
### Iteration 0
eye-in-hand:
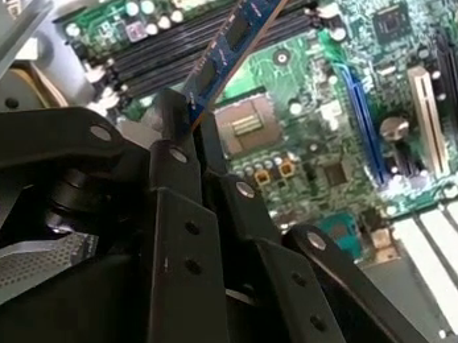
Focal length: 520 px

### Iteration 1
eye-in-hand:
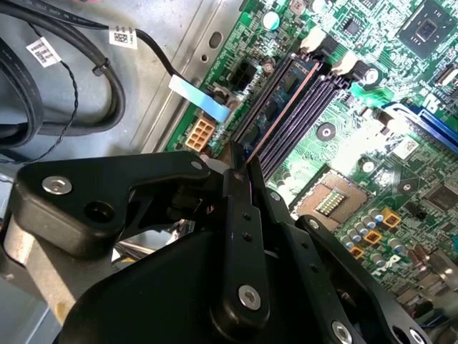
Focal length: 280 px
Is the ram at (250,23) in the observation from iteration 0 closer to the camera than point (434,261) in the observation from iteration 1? yes
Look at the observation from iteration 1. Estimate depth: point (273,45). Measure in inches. approximately 6 inches
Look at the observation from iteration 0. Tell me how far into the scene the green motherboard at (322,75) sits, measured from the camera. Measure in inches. approximately 14 inches
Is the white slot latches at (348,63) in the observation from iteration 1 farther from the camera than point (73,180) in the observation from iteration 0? yes
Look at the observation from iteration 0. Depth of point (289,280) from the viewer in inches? approximately 4 inches
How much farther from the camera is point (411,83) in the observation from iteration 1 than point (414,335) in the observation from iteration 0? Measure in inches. 2 inches
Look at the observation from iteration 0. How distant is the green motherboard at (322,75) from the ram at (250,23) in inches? approximately 9 inches
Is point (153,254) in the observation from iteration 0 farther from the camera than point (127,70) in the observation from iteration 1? no
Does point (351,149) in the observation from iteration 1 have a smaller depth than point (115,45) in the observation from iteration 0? yes
